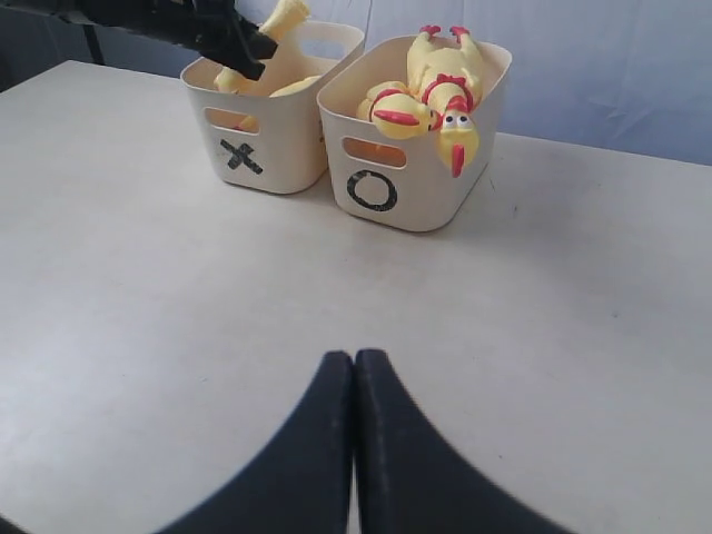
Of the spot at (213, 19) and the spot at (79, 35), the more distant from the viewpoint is the spot at (79, 35).
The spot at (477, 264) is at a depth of twenty-four inches.
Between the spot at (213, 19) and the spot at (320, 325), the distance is twelve inches.
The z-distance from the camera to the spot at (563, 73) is thirty-four inches.
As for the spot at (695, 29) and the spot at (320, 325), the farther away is the spot at (695, 29).
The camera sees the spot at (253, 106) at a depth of twenty-five inches.
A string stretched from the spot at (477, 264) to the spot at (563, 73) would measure seventeen inches.
